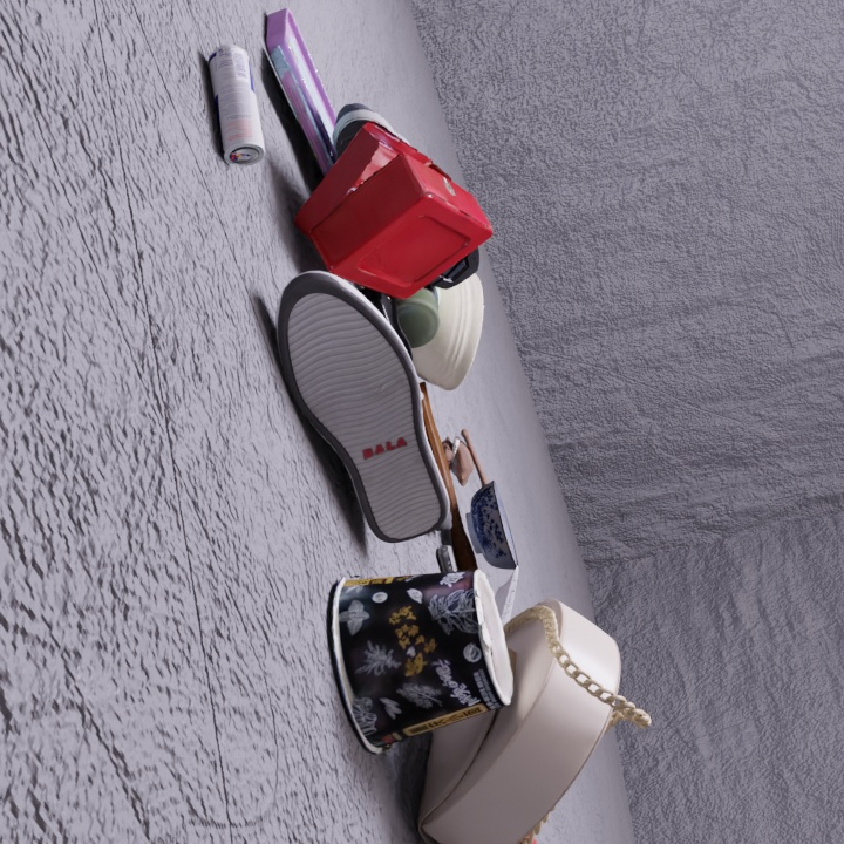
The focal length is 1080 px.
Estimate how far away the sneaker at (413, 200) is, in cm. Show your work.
Edge pixels: (340, 110), (491, 237)
True size across the line of sight ≈ 21.4 cm
Size in pixels = √((491 - 340)² + (237 - 110)²) = 197 px
Depth = focal length · true size / size in pixels = 1080 · 21.4 / 197 = 117.3 cm
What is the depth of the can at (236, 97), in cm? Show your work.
Edge pixels: (226, 44), (246, 164)
True size across the line of sight ≈ 9.6 cm
Size in pixels = √((246 - 226)² + (164 - 44)²) = 122 px
Depth = focal length · true size / size in pixels = 1080 · 9.6 / 122 = 85.0 cm
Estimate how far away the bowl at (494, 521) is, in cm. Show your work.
Edge pixels: (482, 484), (509, 570)
True size across the line of sight ≈ 11.0 cm
Size in pixels = √((509 - 482)² + (570 - 484)²) = 90 px
Depth = focal length · true size / size in pixels = 1080 · 11.0 / 90 = 132.0 cm
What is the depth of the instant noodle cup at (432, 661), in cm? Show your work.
Edge pixels: (331, 659), (510, 660)
True size across the line of sight ≈ 13.8 cm
Size in pixels = √((510 - 331)² + (660 - 659)²) = 179 px
Depth = focal length · true size / size in pixels = 1080 · 13.8 / 179 = 83.3 cm
